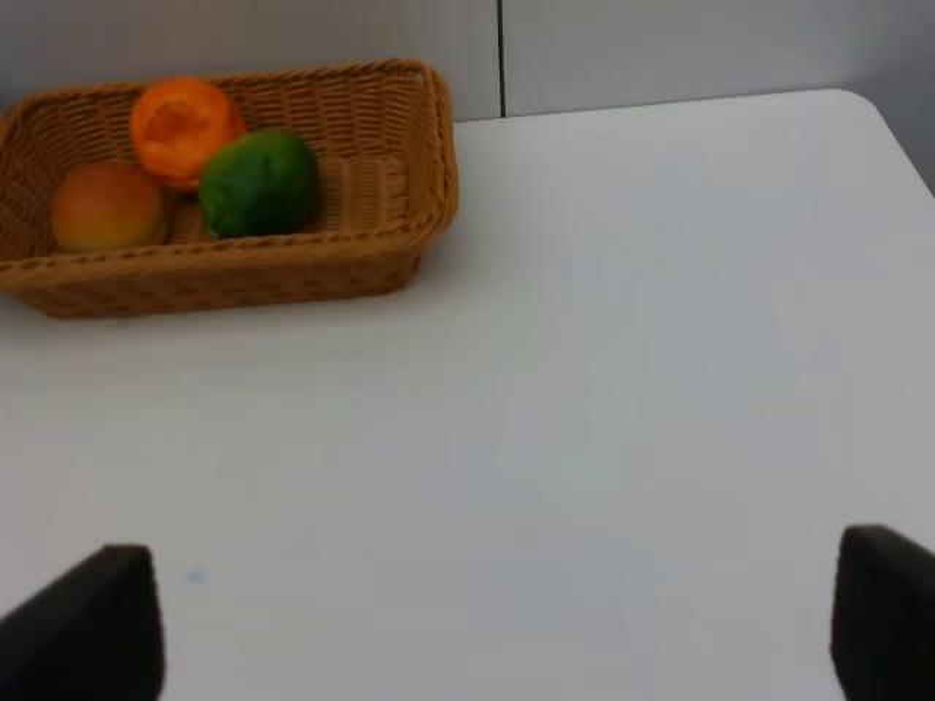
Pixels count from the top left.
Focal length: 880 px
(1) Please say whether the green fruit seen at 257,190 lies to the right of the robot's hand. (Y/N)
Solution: N.
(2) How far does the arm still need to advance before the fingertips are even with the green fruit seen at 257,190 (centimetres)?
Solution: Roughly 42.4 centimetres.
